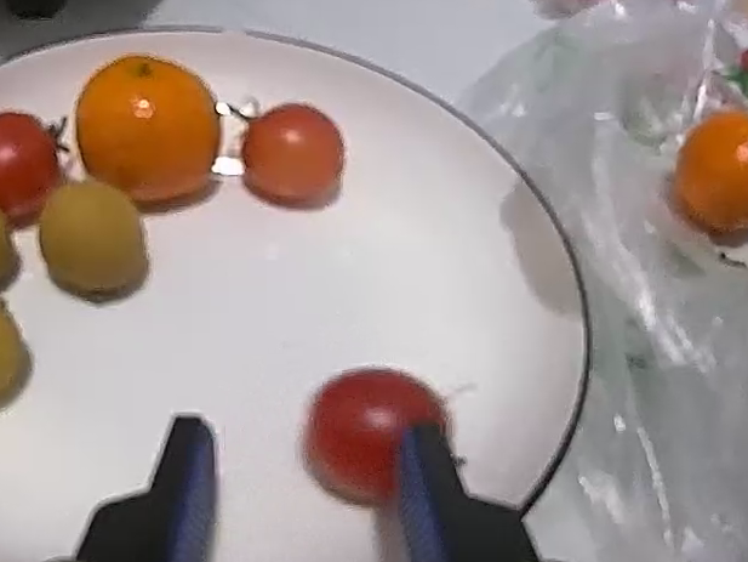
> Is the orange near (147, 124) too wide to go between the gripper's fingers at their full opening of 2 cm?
yes
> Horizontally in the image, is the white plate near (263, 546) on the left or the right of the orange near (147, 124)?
right
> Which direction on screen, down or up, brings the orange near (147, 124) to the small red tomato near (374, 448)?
down
